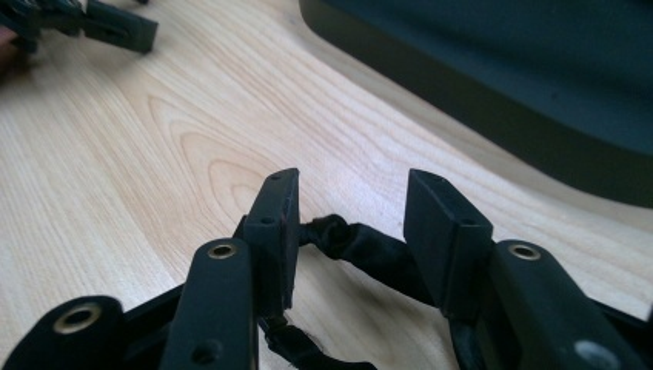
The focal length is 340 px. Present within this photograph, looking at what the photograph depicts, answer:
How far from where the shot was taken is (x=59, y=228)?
0.164 m

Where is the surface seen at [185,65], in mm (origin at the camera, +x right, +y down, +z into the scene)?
(-94, -80, 222)

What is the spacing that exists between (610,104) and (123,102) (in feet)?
0.882

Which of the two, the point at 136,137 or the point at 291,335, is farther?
the point at 136,137

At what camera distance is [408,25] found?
21.1cm

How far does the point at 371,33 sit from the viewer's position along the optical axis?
175 millimetres

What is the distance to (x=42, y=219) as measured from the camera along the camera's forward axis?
16.8cm

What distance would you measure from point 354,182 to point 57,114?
0.645ft

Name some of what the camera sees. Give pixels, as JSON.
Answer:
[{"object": "black cord", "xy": [362, 247]}]

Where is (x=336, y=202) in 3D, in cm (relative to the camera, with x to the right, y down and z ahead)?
(0.5, 0.8, 15.3)

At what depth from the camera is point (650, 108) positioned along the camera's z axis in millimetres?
155

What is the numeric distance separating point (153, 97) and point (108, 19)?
0.056 metres

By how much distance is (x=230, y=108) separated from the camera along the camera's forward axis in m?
0.195

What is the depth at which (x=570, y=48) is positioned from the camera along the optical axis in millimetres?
182

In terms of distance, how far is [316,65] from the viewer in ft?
0.671

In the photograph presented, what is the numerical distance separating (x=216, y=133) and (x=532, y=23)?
19.5 centimetres

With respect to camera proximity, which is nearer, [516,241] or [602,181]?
[516,241]
